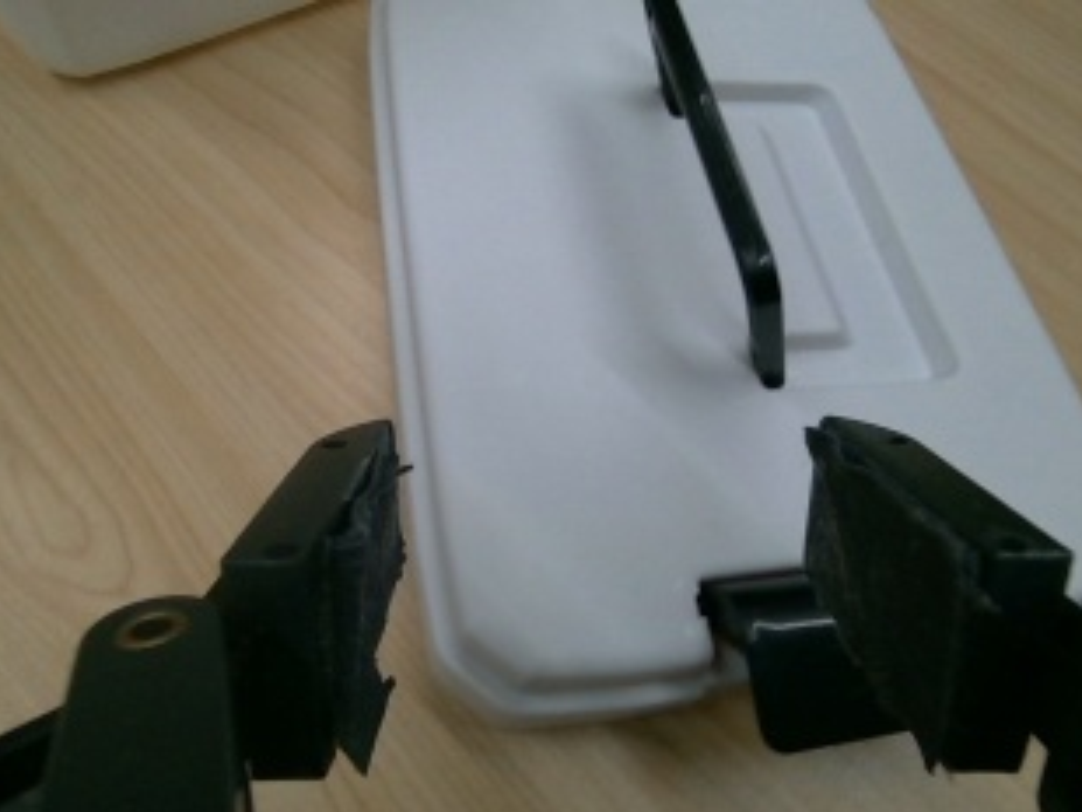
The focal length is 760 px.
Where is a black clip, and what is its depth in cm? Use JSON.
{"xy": [754, 610], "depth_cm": 15.0}
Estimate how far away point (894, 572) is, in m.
0.08
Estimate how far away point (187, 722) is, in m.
0.06
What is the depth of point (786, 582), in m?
0.16
